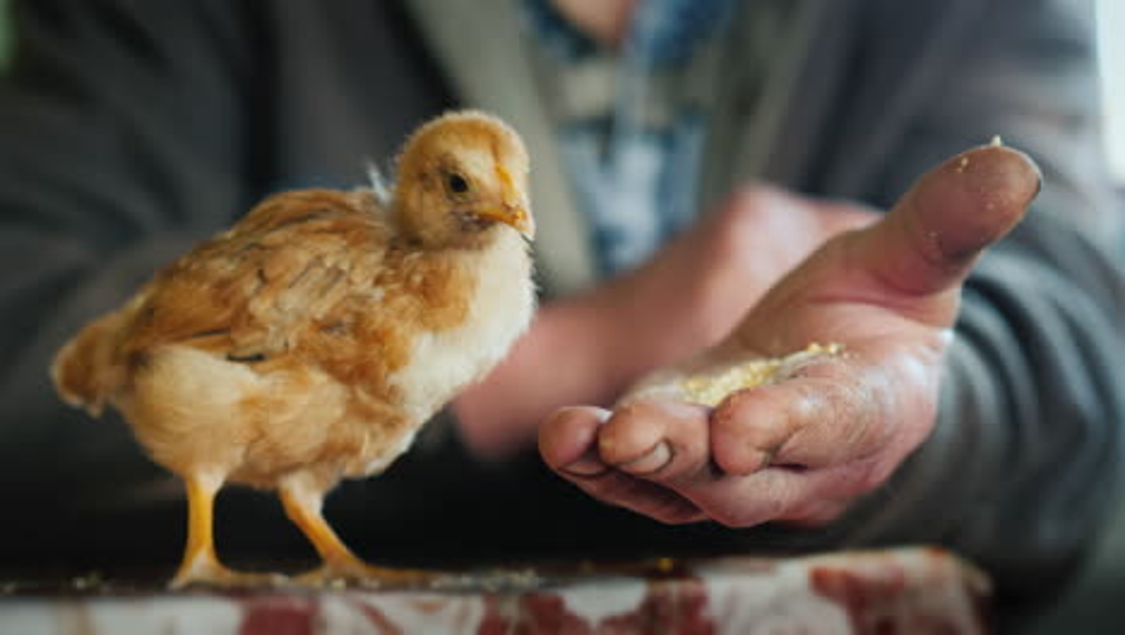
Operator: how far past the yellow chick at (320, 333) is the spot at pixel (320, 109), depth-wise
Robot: About 0.171m
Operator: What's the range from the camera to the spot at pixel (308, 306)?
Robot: About 0.381m
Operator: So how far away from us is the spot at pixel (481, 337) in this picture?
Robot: About 0.388m
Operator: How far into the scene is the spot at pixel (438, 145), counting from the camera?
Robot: About 0.372m
